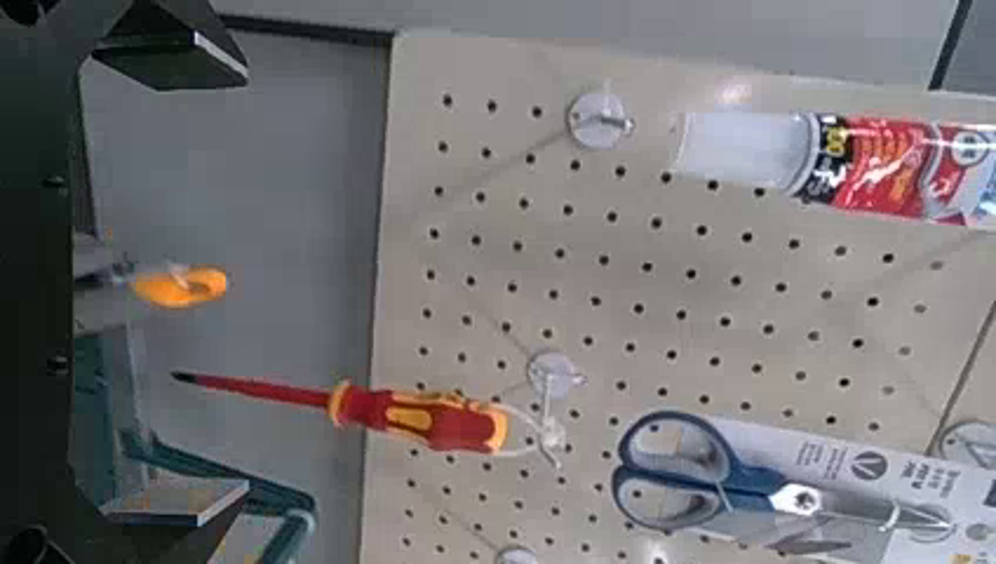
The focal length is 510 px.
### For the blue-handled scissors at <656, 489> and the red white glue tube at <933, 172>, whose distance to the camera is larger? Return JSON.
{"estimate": "blue-handled scissors"}

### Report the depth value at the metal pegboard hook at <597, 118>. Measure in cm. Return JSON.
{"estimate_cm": 31.4}

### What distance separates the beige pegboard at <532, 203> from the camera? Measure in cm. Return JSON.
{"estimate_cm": 33.6}

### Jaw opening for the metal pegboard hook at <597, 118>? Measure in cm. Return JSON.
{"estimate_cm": 3.5}

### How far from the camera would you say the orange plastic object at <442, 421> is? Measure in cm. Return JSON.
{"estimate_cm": 27.7}

